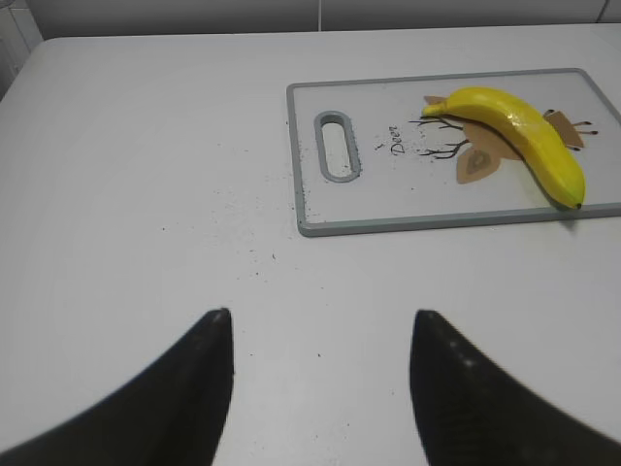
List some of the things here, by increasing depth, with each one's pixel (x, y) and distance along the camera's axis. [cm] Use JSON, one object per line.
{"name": "yellow banana", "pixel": [539, 144], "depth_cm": 45.6}
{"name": "white cutting board", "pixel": [398, 186], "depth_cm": 46.2}

